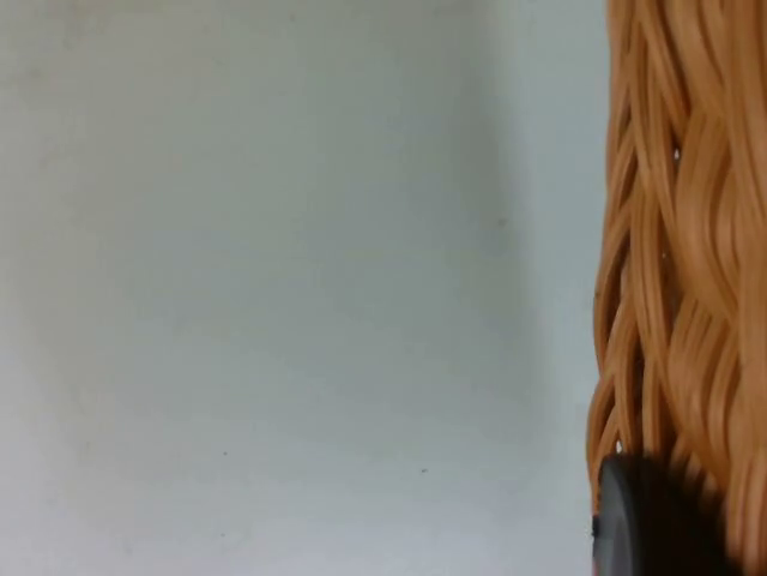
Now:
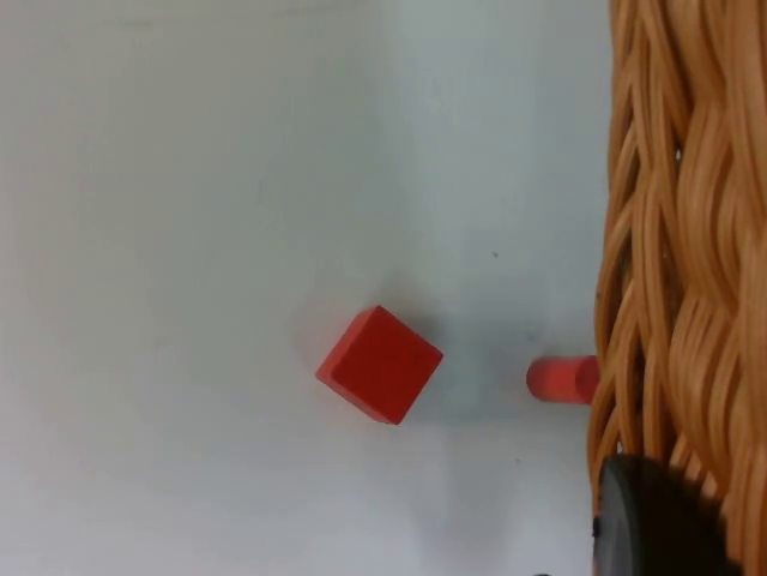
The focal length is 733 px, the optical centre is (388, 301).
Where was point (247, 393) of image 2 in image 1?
out of view
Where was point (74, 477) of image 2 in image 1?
out of view
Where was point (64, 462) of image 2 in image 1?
out of view
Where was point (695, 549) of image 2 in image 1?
on the gripper
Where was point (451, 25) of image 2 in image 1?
[49, 277]
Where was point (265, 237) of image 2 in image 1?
out of view
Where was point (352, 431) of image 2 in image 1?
out of view
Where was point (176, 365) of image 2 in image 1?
out of view
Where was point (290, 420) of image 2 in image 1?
out of view
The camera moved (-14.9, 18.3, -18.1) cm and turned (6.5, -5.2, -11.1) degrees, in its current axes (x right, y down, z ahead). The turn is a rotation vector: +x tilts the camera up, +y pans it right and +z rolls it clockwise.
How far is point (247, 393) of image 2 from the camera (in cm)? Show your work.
Match in image 1: out of view, so can't triangulate
Depth by eye: about 42.8 cm
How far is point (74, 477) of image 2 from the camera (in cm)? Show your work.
Match in image 1: out of view, so can't triangulate
Depth by eye: about 39.9 cm
